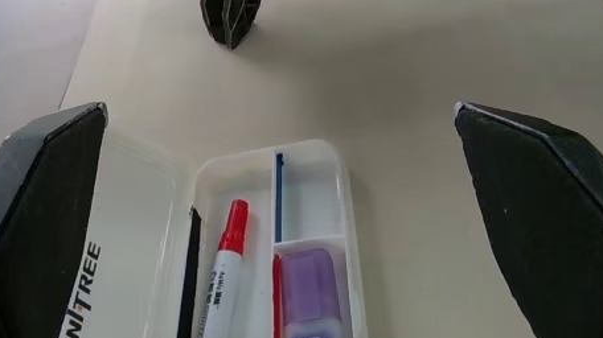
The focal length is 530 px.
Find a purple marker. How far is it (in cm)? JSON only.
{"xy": [314, 334], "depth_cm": 22.4}
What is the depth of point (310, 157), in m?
0.299
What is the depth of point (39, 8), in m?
0.574
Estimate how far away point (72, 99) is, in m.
0.431
